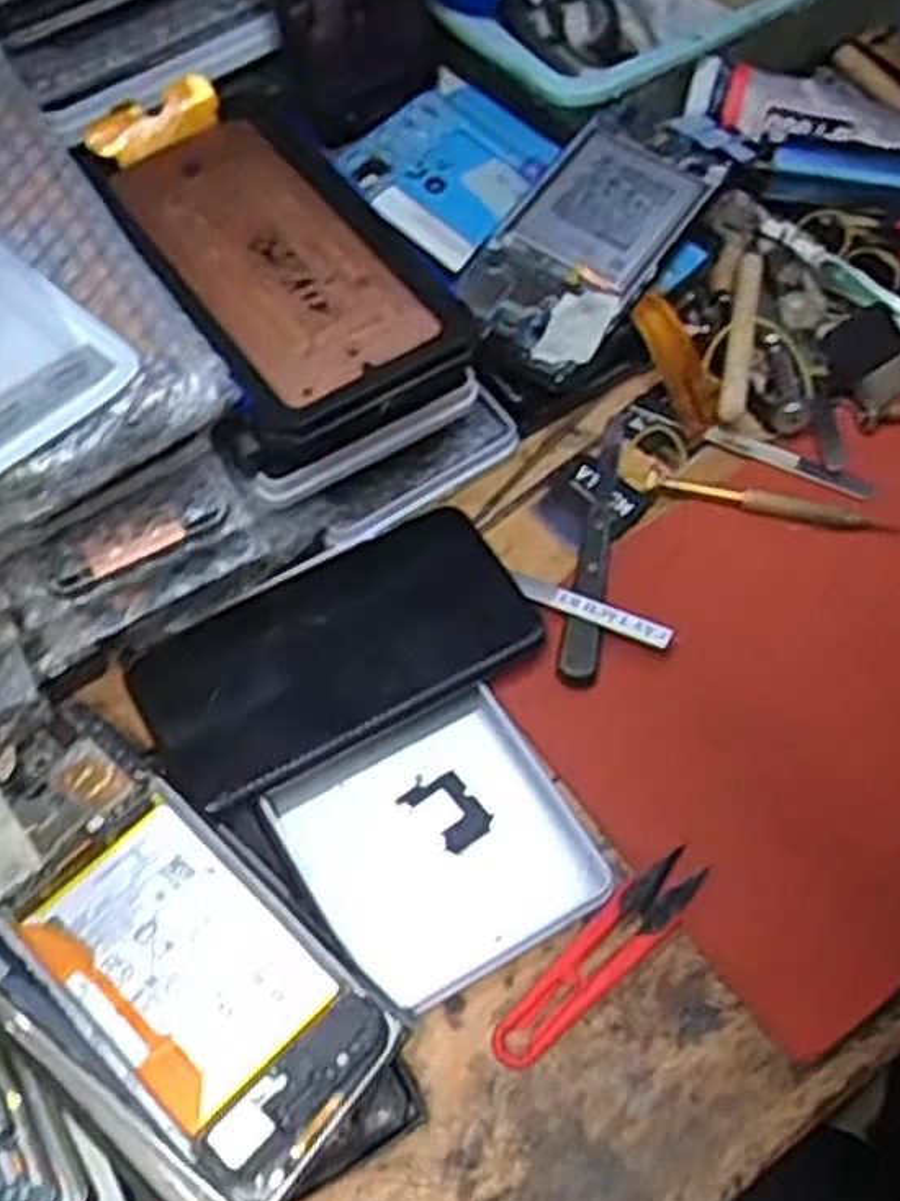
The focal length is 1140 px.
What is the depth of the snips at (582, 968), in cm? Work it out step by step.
Edges: (504, 1066), (702, 867)
Real size across the line of sight: about 10.3 cm
Size in the image = sqrt((702 - 504)^2 + (1066 - 867)^2) = 281 px
Distance = focal length * real size / size in the image = 1140 * 10.3 / 281 = 41.8 cm
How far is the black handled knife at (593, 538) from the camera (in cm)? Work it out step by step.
Edges: (612, 421), (574, 689)
Real size across the line of sight: about 11.6 cm
Size in the image = sqrt((612 - 574)^2 + (689 - 421)^2) = 271 px
Distance = focal length * real size / size in the image = 1140 * 11.6 / 271 = 48.8 cm
